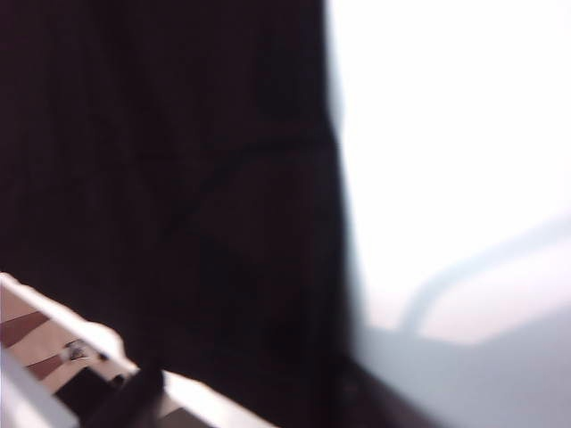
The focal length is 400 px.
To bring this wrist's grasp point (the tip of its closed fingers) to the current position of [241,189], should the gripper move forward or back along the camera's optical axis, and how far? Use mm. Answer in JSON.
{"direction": "forward", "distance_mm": 24}

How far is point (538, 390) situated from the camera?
7.9cm

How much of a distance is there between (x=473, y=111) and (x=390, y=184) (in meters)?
0.02

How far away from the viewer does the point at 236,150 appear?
117 mm

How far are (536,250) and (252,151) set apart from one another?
0.07 meters

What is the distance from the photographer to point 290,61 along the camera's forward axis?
3.94 inches

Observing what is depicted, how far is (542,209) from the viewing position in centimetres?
7.0

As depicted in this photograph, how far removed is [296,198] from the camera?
10.7 centimetres

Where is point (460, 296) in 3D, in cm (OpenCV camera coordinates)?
(3.5, 1.7, 8.4)

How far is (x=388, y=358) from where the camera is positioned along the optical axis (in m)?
0.10

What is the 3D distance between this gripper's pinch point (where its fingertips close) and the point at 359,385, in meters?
0.03

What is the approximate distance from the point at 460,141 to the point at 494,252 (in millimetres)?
22

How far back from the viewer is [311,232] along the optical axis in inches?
4.19

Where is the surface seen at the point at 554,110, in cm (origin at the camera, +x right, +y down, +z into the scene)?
(4.3, -1.7, 6.7)

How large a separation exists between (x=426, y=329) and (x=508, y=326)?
1.7cm

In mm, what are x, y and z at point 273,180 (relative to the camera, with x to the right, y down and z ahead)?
(-5, -9, 111)

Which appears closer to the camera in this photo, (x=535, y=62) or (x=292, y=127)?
(x=535, y=62)

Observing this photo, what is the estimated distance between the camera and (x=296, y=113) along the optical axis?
0.10 m

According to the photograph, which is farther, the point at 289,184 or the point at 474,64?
the point at 289,184

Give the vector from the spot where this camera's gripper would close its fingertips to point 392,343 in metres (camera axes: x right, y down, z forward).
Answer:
(0.033, -0.006, 0.002)

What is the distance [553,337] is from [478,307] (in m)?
0.01

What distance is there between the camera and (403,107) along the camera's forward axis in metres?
0.08
